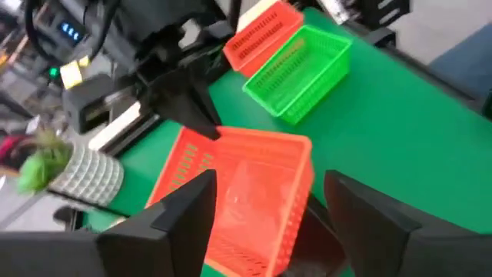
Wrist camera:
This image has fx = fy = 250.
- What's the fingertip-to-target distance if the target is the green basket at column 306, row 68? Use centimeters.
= 38.3
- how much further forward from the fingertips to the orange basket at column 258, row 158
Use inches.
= 5.9
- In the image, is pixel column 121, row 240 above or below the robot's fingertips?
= below
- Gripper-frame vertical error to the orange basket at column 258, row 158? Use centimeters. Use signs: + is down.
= 5.4
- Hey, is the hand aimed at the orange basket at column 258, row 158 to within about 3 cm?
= no
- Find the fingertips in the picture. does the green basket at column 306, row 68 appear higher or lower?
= higher
